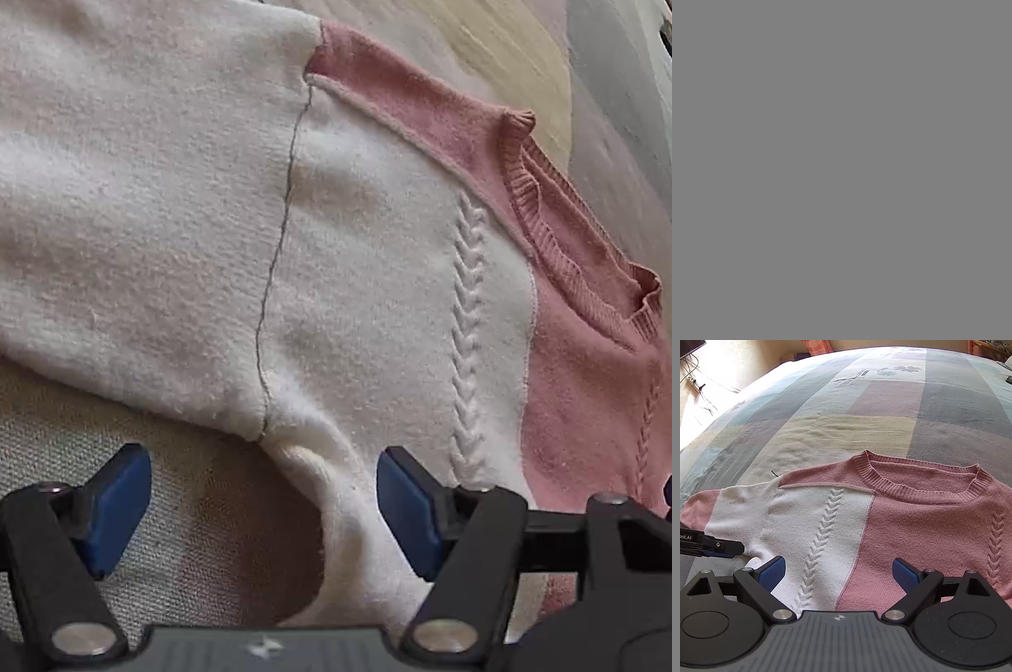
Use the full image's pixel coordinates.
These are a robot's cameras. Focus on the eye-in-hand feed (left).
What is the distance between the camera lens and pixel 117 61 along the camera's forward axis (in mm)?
156

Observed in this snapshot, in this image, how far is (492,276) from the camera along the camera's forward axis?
279 mm

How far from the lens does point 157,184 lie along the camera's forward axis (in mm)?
163

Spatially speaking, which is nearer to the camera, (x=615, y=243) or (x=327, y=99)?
(x=327, y=99)

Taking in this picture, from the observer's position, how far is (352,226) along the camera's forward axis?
218 millimetres

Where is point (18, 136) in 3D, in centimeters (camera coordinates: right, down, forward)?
(-7.8, -5.0, 13.4)

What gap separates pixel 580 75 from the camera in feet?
1.378

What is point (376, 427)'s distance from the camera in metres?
0.213

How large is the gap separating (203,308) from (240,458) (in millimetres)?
44

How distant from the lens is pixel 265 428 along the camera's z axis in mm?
172

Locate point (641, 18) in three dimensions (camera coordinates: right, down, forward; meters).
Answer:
(0.441, -0.433, 0.708)

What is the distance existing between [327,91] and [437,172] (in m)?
0.067

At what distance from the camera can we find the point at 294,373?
190 mm

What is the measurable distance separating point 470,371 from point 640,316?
216 millimetres

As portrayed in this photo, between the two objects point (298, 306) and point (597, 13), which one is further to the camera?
point (597, 13)

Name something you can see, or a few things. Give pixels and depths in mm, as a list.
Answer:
- white sleeve [9,102]: 133 mm

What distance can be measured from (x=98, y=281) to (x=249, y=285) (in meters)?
0.049

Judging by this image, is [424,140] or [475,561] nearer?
[475,561]
